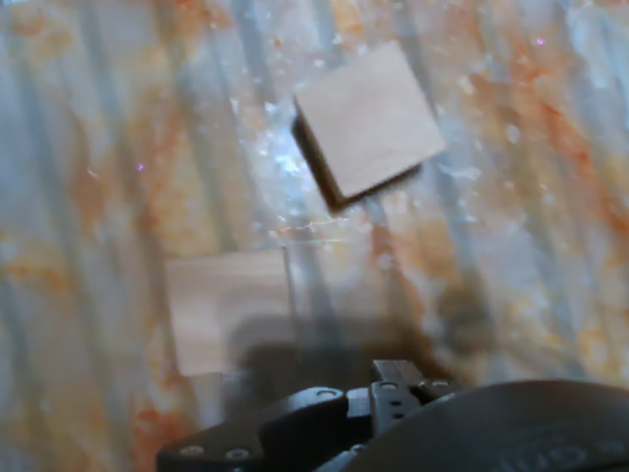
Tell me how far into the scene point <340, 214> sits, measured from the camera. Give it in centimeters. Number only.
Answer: 35.3
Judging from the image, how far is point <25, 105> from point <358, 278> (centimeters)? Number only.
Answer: 22.2
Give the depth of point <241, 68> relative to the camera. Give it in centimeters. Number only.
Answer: 35.1
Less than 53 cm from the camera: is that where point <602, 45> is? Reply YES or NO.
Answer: YES.
